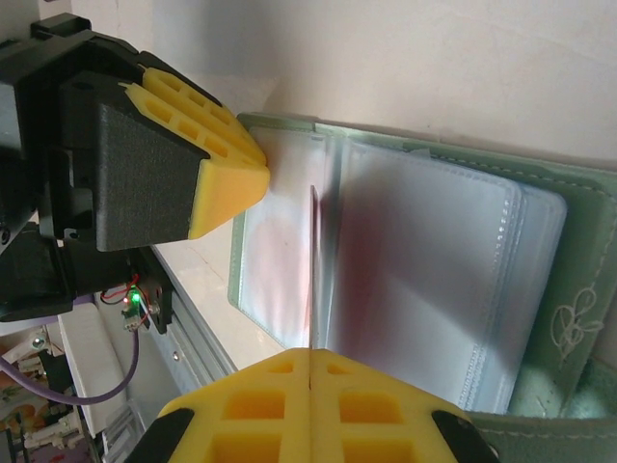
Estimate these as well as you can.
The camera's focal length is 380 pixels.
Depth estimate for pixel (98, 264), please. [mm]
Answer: 372 millimetres
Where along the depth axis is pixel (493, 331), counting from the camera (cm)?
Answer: 10.0 centimetres
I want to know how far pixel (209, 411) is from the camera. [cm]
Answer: 6.3 centimetres
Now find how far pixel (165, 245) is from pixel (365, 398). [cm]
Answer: 30.0 centimetres
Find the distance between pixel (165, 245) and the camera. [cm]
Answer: 33.7 centimetres
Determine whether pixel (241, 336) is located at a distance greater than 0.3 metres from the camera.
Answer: No
